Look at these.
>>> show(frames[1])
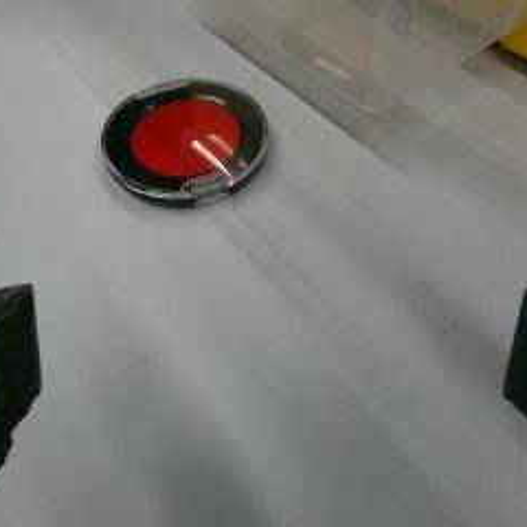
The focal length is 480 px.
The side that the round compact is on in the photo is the left.
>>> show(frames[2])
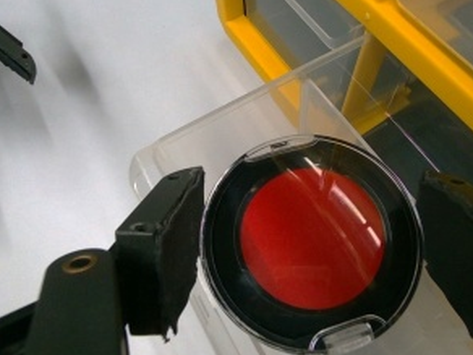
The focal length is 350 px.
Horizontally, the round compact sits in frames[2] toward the right.
